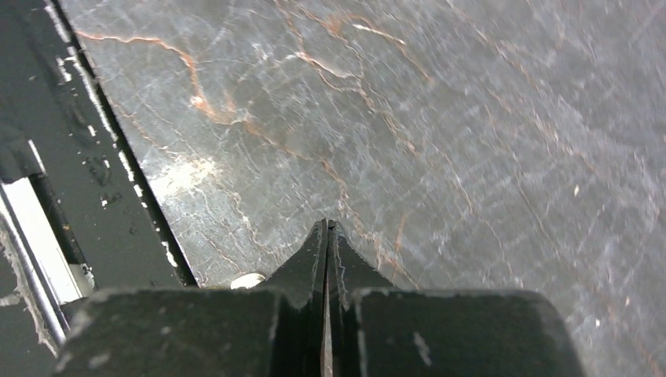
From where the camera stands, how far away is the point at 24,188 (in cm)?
17.5

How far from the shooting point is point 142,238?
0.179m

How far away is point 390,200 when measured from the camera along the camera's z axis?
0.196 meters

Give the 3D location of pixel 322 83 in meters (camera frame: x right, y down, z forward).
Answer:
(-0.005, -0.062, 0.200)

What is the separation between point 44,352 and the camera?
0.165 meters

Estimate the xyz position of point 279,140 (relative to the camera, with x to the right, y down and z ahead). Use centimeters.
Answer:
(-3.0, -2.8, 19.3)

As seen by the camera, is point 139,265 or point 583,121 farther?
point 583,121

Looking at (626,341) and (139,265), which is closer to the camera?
(139,265)

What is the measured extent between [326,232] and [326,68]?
11.4cm

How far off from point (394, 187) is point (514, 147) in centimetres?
8.1

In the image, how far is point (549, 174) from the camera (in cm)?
20.8

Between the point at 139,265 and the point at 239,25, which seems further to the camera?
the point at 239,25

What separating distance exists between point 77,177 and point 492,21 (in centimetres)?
26.2

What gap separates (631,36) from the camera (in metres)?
0.226

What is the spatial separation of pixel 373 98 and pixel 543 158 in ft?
0.367

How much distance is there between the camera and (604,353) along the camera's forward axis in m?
0.199

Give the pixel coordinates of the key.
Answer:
[247,280]

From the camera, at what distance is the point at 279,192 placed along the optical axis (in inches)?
7.47
